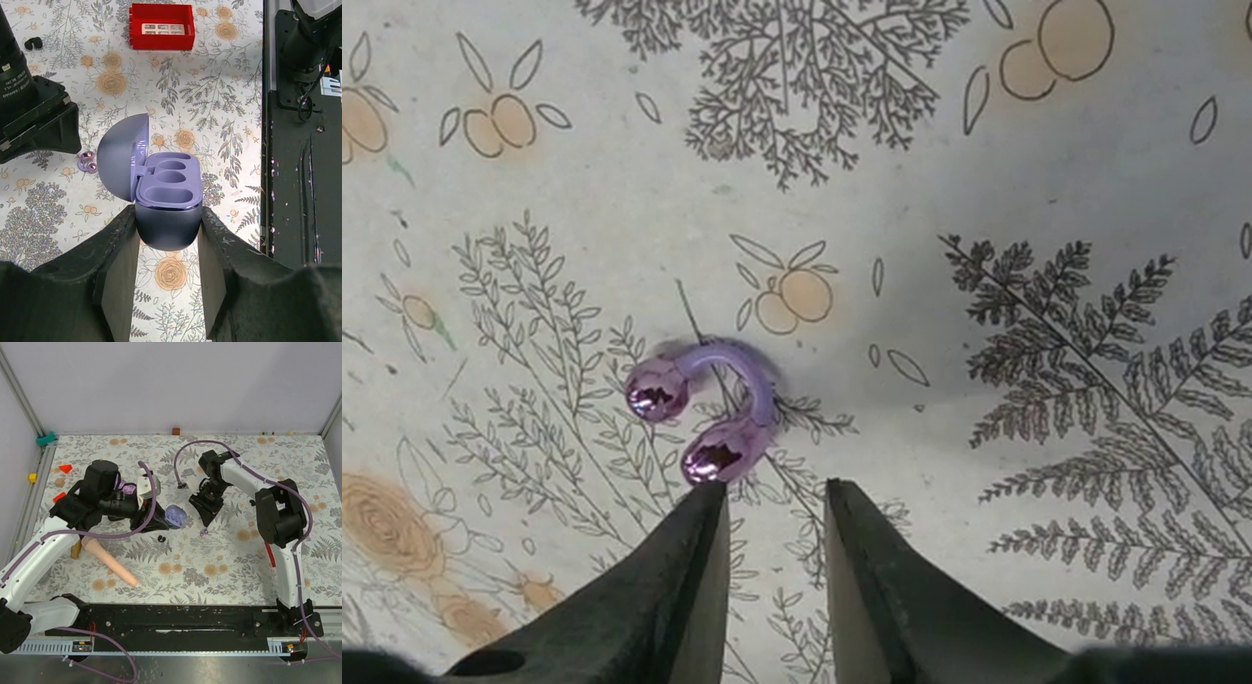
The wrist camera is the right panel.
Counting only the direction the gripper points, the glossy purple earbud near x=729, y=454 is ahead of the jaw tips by 1.5 centimetres.
